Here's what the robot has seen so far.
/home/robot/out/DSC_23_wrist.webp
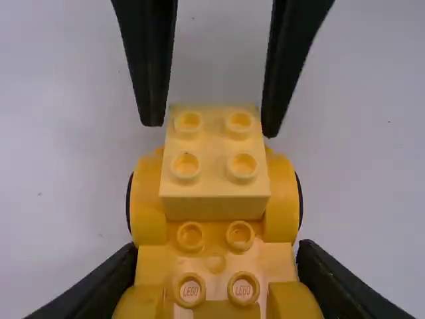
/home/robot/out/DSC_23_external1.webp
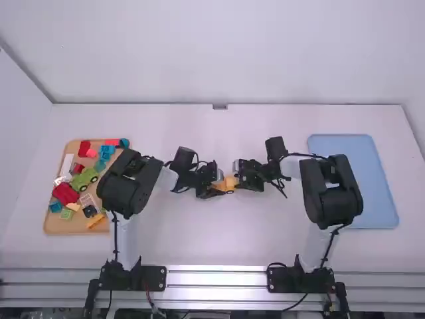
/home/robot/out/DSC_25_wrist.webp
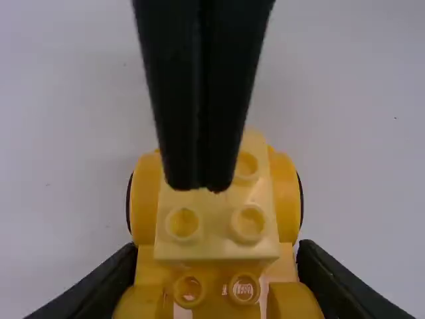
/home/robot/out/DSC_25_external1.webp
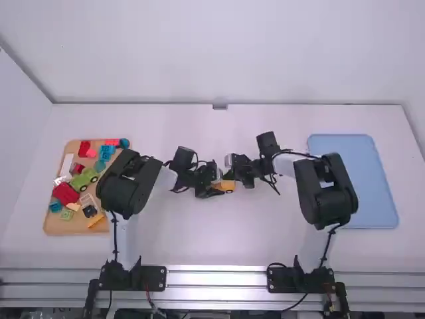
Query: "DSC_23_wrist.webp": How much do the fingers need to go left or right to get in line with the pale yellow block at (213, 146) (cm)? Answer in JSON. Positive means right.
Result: {"right_cm": -0.2}
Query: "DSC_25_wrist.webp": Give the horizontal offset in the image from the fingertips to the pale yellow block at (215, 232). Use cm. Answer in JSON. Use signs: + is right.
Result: {"right_cm": -0.1}
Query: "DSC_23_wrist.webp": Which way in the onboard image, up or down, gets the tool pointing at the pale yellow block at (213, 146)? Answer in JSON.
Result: {"estimate": "up"}
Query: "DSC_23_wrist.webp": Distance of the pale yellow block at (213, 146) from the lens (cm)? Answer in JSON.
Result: {"estimate_cm": 8.4}
